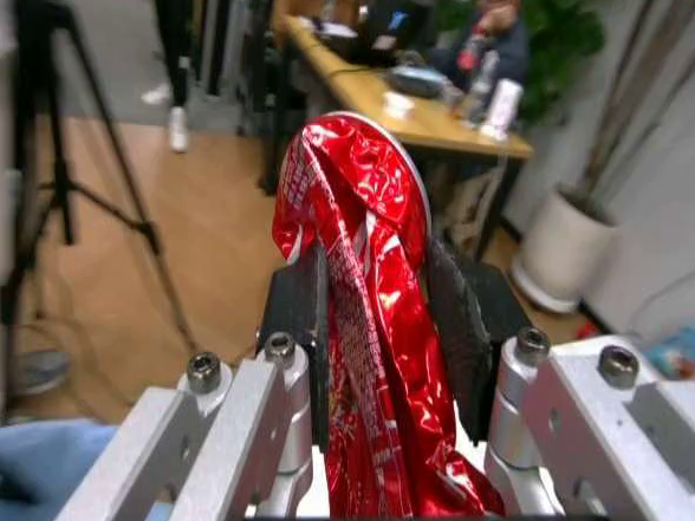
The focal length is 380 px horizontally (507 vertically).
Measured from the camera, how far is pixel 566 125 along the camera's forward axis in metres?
2.498

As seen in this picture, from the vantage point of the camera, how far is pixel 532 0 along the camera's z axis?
6.717 ft

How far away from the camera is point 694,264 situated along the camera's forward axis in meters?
1.928

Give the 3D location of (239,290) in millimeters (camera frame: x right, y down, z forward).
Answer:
(-473, 98, 1650)

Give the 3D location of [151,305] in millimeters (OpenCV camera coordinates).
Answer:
(-761, 131, 1452)

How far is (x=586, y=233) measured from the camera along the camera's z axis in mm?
2003

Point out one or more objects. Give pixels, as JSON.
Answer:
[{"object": "wrapper", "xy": [363, 330]}]

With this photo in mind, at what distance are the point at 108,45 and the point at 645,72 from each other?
3349 mm

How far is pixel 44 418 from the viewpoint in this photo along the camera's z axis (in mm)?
1074

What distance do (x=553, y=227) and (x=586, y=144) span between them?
622 mm

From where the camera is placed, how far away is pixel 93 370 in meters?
1.214

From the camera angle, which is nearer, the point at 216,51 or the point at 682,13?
the point at 682,13

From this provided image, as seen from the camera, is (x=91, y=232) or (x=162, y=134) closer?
(x=91, y=232)

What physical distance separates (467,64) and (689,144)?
1.259 m

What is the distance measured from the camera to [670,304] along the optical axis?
78.90 inches

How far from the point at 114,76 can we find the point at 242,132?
0.900 meters

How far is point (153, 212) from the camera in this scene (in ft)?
5.876

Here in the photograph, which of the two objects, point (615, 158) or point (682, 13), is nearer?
point (682, 13)
